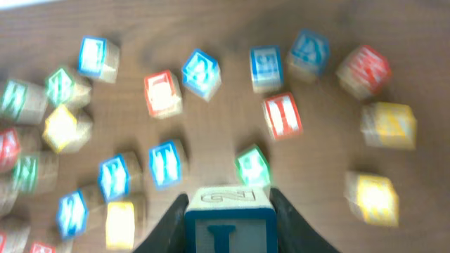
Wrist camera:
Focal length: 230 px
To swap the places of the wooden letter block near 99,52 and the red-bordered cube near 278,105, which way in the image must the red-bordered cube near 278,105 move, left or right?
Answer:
Left.
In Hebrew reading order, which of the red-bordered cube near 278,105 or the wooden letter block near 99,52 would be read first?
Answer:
The red-bordered cube.
